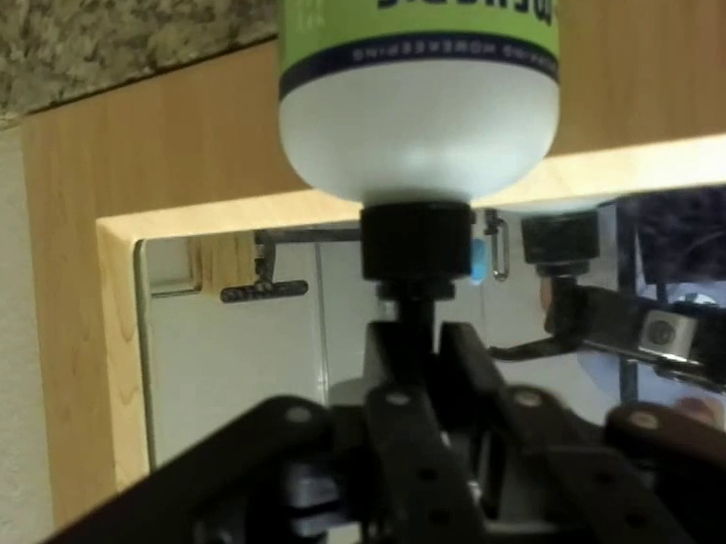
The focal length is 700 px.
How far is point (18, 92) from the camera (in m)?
0.360
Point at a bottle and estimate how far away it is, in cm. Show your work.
Pixel: (419, 122)
Edge pixels: (279, 73), (559, 73)
Size in pixels = 559 - 279 = 280 px
True size ≈ 6.5 cm
Depth = focal length · true size / size in pixels = 700 · 6.5 / 280 = 16.2 cm
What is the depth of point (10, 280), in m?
0.404
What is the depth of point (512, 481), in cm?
12.0
